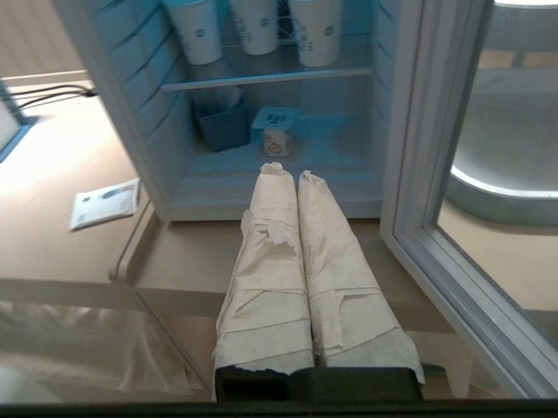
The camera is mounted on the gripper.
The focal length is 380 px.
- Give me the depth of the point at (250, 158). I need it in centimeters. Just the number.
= 63.3
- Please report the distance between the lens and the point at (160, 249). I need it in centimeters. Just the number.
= 59.2
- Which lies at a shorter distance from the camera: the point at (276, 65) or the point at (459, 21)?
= point at (459, 21)
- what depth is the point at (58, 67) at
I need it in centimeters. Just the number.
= 107.7
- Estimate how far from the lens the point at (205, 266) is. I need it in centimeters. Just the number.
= 55.7
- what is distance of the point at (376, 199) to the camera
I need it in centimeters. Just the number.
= 53.8
